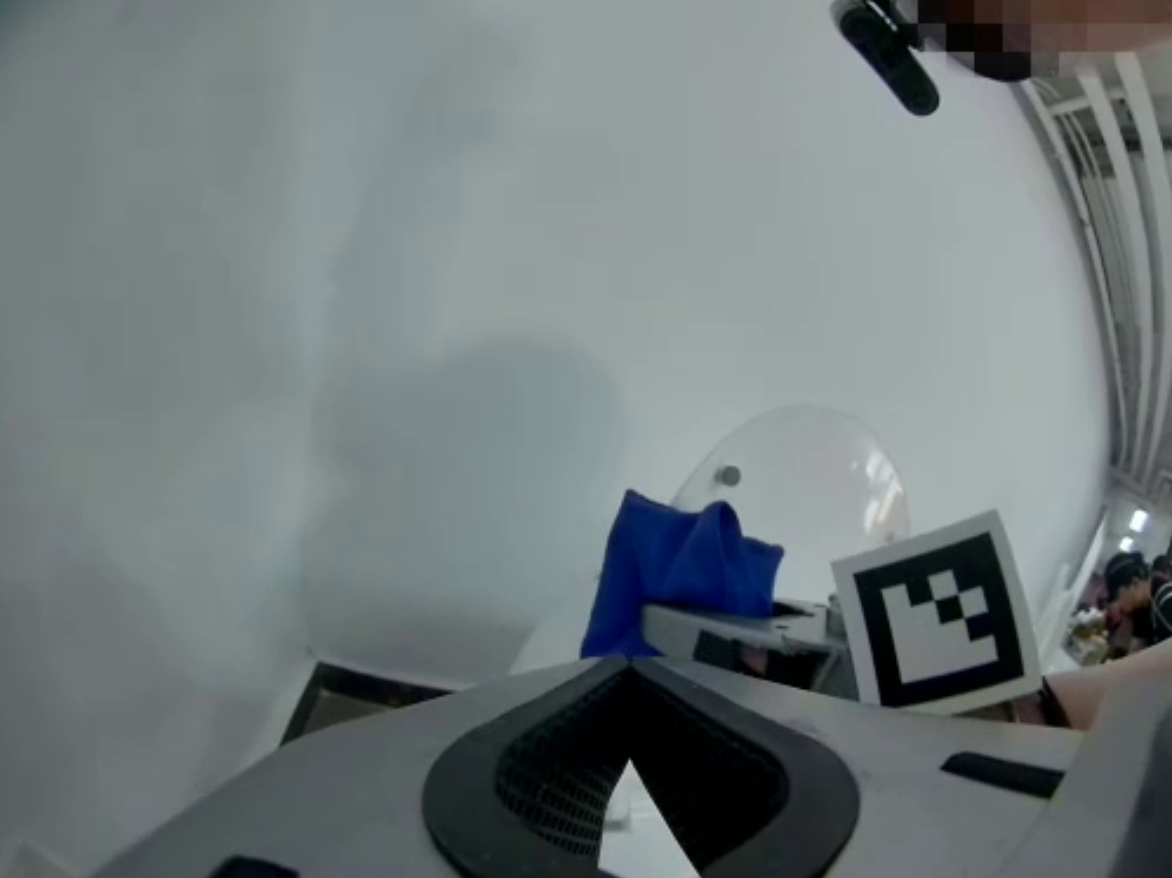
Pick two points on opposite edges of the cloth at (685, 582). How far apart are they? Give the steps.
True size ≈ 10.4 cm
Edges: (601, 572), (772, 594)
Size in pixels = √((772 − 601)² + (594 − 572)²) = 172 px
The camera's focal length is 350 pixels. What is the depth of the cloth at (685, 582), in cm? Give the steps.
Depth = focal length × true size ÷ size in pixels = 350 × 10.4 ÷ 172 = 21.2 cm
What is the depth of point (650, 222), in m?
0.449
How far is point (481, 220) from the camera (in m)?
0.394
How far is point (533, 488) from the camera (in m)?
0.540
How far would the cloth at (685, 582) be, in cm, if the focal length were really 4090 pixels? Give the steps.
Depth = focal length × true size ÷ size in pixels = 4090 × 10.4 ÷ 172 = 247.3 cm
